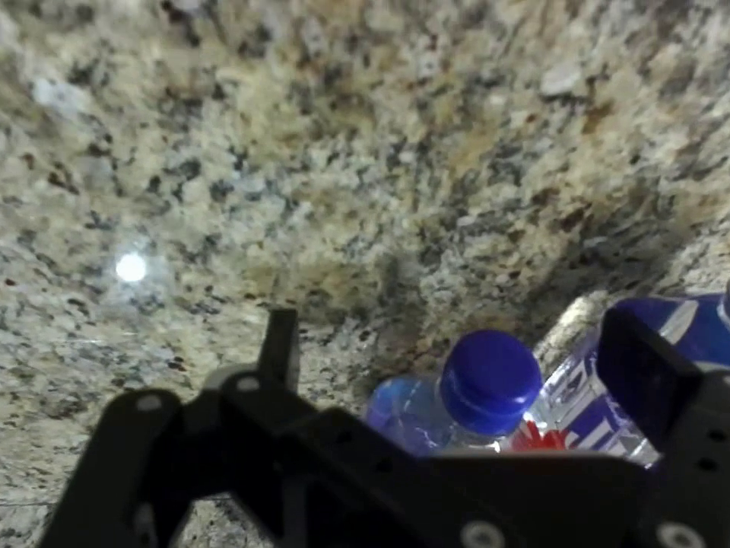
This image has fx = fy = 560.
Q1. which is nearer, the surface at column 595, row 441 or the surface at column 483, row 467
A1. The surface at column 483, row 467

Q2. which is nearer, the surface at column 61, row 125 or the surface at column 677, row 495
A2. The surface at column 677, row 495

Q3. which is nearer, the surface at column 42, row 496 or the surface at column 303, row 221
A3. The surface at column 303, row 221

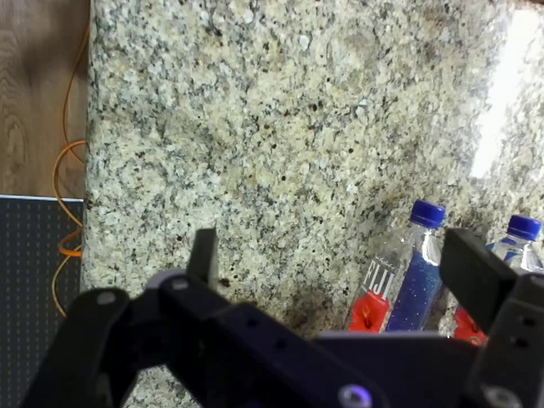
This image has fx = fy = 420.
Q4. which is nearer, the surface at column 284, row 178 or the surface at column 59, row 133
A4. The surface at column 284, row 178

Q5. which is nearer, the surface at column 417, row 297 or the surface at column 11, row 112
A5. The surface at column 417, row 297

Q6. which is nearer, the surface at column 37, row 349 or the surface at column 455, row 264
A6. The surface at column 455, row 264

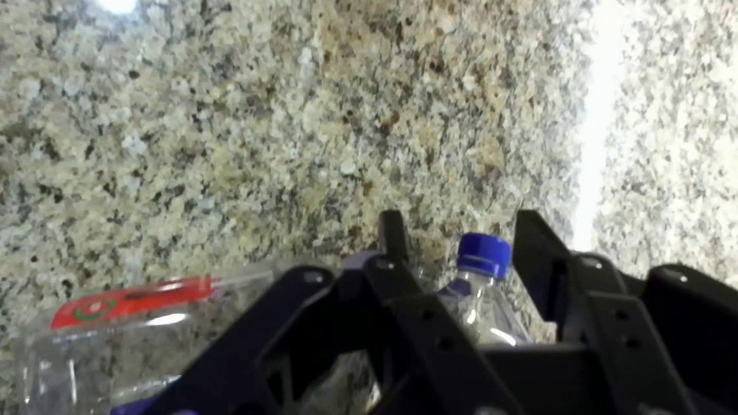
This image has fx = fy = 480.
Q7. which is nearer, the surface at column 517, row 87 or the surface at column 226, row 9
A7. The surface at column 226, row 9

